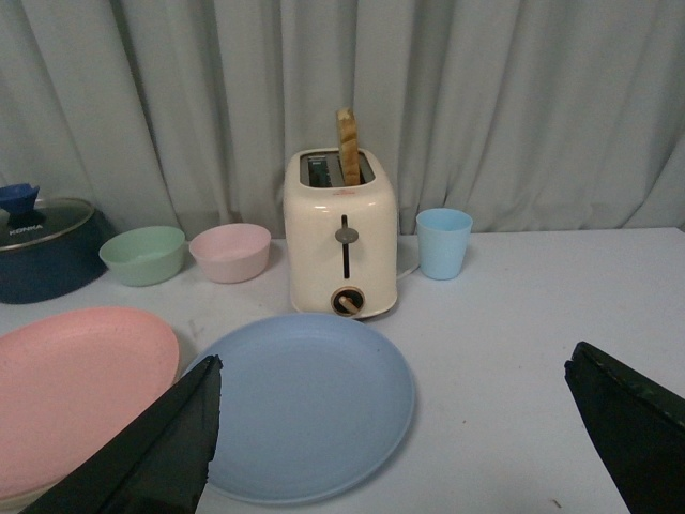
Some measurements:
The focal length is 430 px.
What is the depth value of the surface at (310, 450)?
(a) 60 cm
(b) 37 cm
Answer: b
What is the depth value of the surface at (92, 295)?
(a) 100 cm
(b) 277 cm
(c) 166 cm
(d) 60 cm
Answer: d
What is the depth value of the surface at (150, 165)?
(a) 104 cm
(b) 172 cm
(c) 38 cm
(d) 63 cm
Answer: d
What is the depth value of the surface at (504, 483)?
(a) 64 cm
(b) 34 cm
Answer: b
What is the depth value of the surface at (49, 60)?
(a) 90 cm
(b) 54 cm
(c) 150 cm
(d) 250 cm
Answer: b
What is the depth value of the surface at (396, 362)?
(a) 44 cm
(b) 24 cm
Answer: a
